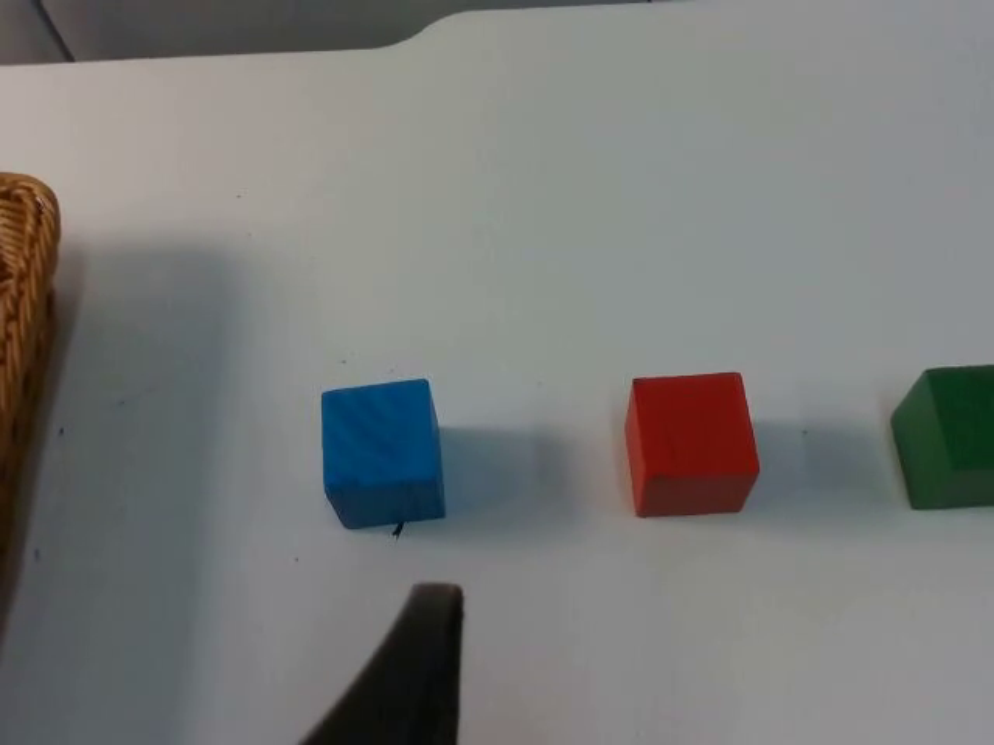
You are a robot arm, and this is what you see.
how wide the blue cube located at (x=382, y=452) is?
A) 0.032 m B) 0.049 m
B
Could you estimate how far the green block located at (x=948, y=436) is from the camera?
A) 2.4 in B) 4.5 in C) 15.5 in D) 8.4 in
C
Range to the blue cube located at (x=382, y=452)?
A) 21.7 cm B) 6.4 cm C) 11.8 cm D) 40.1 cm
D
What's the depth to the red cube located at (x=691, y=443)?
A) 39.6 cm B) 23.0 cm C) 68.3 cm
A
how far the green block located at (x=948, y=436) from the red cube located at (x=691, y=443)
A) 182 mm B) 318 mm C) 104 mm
C
